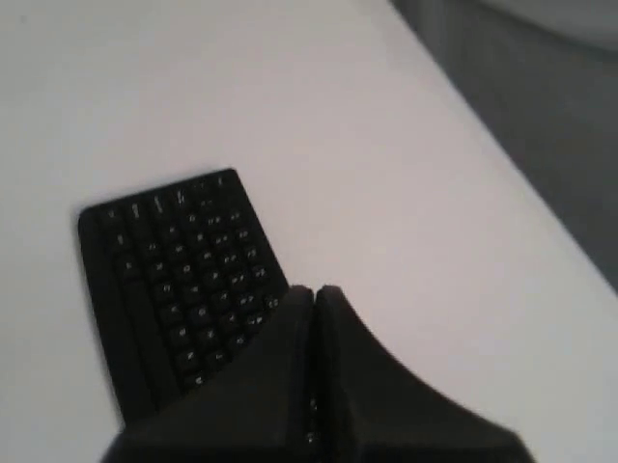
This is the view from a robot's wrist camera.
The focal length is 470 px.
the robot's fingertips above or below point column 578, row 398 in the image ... Above
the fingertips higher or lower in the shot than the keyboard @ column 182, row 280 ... Lower
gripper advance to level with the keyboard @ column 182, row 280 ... 245 mm
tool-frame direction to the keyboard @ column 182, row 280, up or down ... Down
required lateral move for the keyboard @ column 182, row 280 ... Left
